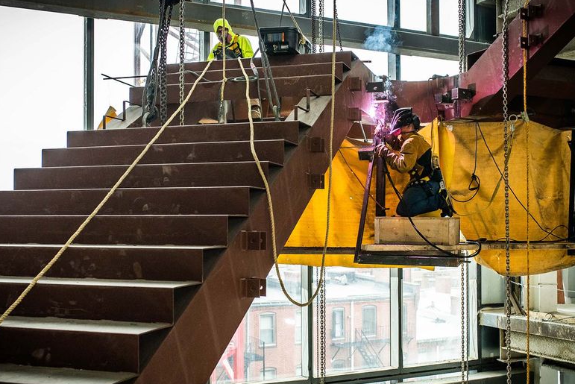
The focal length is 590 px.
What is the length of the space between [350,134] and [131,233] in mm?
4541

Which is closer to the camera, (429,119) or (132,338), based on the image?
(132,338)

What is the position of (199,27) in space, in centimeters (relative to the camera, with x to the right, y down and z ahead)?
(-123, -230, 838)

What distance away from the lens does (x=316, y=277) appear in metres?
9.02

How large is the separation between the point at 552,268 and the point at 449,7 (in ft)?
17.5

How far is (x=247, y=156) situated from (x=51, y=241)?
133cm

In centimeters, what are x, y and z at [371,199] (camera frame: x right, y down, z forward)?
(97, 9, 684)

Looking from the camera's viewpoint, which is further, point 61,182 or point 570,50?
point 570,50

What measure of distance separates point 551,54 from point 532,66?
19 centimetres

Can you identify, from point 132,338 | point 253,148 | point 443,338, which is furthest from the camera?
point 443,338

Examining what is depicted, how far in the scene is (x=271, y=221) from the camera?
3418 millimetres

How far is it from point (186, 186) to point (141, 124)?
62.5 inches

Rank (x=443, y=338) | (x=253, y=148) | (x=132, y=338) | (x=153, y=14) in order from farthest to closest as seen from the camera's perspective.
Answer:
(x=443, y=338) → (x=153, y=14) → (x=253, y=148) → (x=132, y=338)

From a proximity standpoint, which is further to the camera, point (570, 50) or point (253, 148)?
point (570, 50)

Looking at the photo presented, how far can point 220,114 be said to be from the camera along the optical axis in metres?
5.31

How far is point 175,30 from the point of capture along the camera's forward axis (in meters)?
8.52

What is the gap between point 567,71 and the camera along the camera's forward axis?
603cm

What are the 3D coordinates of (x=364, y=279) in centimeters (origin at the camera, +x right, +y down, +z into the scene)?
(125, 142, 953)

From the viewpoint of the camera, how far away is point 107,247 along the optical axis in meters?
3.14

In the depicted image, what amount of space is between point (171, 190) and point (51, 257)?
77 centimetres

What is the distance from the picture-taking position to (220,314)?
3.05 m

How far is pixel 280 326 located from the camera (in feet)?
29.5

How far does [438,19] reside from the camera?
10.2 meters
